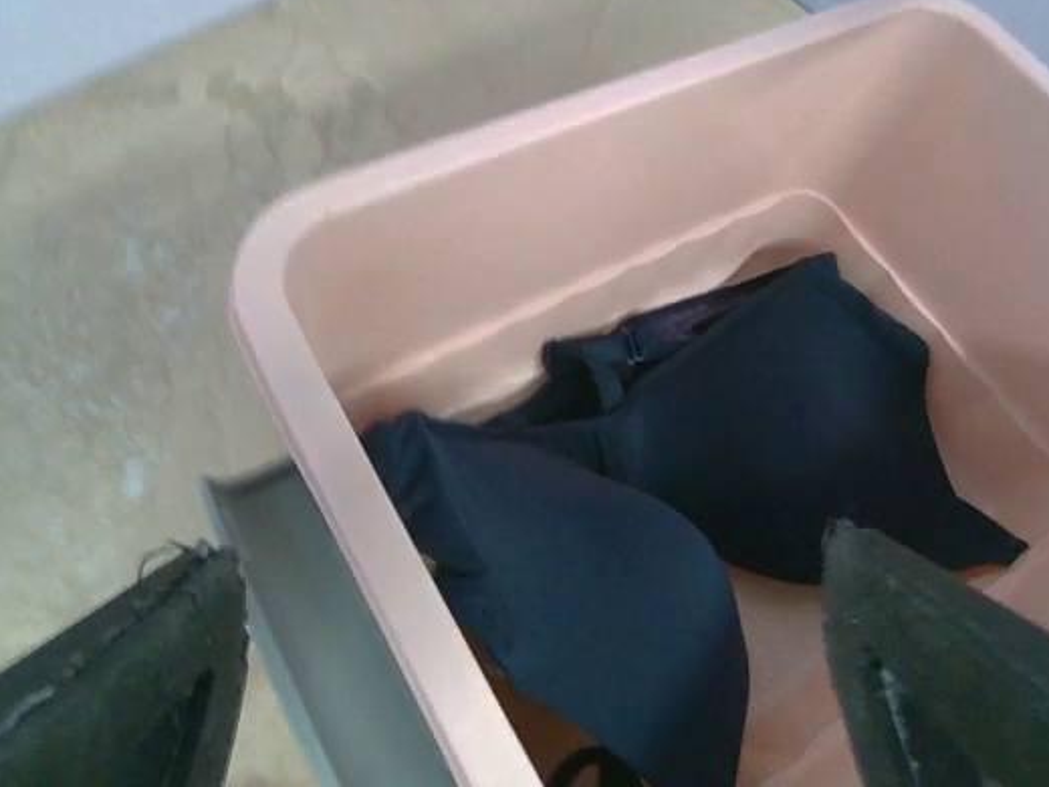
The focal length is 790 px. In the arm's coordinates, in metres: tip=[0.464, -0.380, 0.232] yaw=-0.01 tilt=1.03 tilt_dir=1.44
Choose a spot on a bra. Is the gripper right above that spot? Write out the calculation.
Bra: at (757, 426)
Where the gripper would land: (462, 666)
Offset right in the picture: about 0.130 m
Offset up in the picture: about 0.107 m
Picture right, in the arm's axes = (cos(yaw), sin(yaw)) = (cos(-0.01), sin(-0.01)) = (1.000, -0.010)
Picture up, in the arm's axes = (-sin(yaw), cos(yaw)) = (0.010, 1.000)
Move = offset right * picture right + offset up * picture up = 0.130 * (1.000, -0.010) + 0.107 * (0.010, 1.000) = (0.131, 0.106) m
Goal = tip + move = (0.464, -0.380) + (0.131, 0.106) = (0.595, -0.274) m
Distance to move = sqrt(0.131^2 + 0.106^2) = 0.169 m
Lined up (within 0.02 m)? 0.169 >= 0.02, so no
